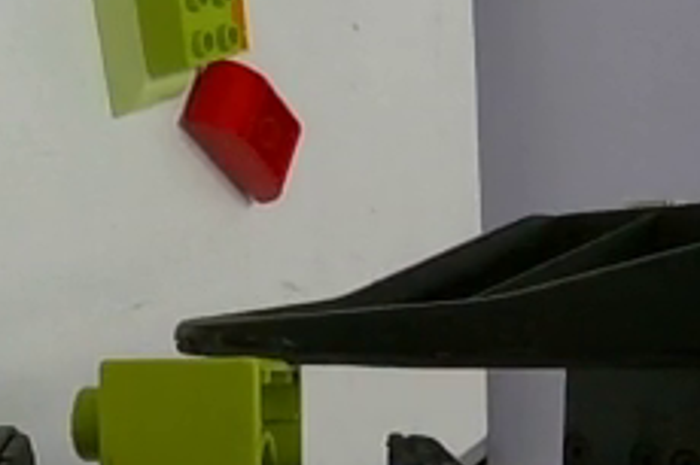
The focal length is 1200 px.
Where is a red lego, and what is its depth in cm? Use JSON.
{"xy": [235, 117], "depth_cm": 48.1}
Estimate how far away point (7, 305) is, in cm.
40.5
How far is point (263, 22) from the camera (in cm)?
52.9
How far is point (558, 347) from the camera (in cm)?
15.3
